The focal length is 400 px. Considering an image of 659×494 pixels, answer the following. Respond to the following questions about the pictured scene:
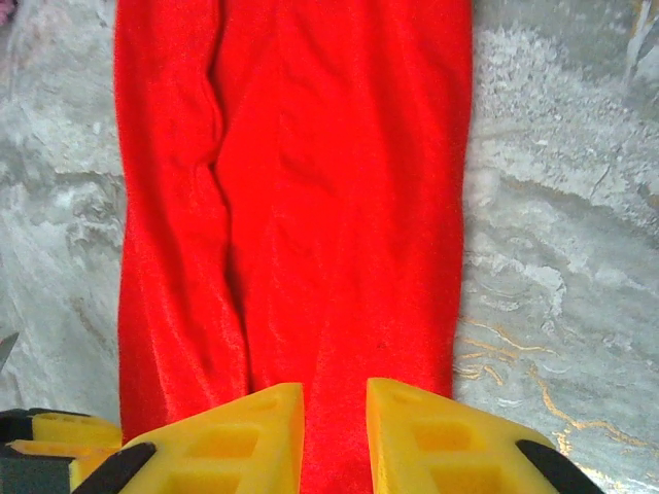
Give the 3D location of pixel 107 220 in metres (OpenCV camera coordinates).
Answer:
(-0.177, -0.021, 0.317)

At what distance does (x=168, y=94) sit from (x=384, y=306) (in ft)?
0.656

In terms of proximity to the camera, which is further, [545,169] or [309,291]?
[309,291]

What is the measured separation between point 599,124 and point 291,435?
13.3cm

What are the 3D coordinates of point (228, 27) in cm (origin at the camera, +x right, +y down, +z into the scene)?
(-5.9, -12.6, 22.8)

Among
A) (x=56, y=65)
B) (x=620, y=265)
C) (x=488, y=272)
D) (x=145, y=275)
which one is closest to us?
(x=620, y=265)

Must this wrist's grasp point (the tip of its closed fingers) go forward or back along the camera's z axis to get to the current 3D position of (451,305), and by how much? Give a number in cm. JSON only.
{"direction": "forward", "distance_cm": 6.2}

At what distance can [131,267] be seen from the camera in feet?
0.935

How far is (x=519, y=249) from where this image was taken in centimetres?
14.4

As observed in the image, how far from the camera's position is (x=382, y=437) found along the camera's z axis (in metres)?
0.069

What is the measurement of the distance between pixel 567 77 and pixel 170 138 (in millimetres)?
218

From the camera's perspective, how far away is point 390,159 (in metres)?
0.164

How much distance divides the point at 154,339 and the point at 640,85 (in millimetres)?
273

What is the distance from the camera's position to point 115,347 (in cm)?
31.1

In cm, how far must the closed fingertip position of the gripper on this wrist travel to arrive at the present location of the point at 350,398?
9.1

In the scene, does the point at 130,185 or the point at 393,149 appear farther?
the point at 130,185

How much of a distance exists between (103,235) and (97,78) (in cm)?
12.8

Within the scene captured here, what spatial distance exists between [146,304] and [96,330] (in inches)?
4.02

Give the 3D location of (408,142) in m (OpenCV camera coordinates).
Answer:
(0.031, -0.042, 0.161)

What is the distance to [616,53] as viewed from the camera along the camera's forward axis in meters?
0.127

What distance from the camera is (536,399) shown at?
14.1 centimetres

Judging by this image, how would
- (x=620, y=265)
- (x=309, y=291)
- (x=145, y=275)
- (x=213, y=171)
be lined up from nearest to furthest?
(x=620, y=265) < (x=309, y=291) < (x=213, y=171) < (x=145, y=275)

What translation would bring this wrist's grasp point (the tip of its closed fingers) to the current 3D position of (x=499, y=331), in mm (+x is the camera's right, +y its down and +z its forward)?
(62, -4, 55)

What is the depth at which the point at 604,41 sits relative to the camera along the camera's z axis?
129 mm

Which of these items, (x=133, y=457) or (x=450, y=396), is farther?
(x=450, y=396)

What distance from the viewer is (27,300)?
0.418m

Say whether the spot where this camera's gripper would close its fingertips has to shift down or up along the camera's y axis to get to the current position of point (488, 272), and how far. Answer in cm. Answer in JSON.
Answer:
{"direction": "up", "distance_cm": 2.6}
